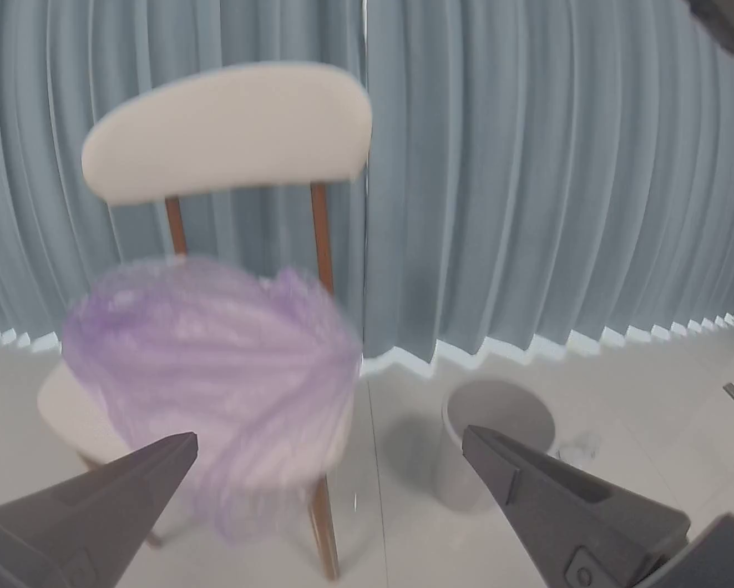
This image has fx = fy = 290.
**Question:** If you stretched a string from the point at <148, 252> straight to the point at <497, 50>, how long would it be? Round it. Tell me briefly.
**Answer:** ~1.17m

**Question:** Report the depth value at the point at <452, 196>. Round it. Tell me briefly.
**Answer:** Roughly 0.71m from the viewpoint.

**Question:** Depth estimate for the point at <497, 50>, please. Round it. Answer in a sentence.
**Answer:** I'd estimate 0.59m.

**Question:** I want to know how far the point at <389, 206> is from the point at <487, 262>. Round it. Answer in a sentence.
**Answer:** They're about 0.35m apart.

